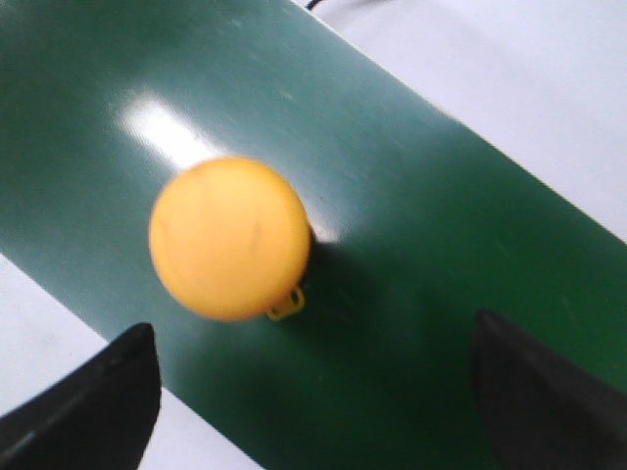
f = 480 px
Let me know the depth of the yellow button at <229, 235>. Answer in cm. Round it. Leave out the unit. 11
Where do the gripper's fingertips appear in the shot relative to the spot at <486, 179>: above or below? below
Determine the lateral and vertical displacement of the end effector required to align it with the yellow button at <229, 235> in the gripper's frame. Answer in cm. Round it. 2 left, 3 up
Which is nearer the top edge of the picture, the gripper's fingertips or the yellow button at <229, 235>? the yellow button at <229, 235>
